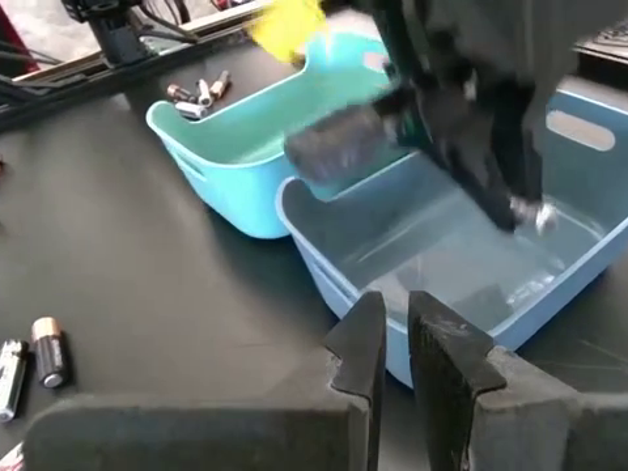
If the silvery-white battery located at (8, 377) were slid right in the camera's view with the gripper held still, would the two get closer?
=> Yes
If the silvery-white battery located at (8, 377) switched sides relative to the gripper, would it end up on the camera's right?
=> Yes
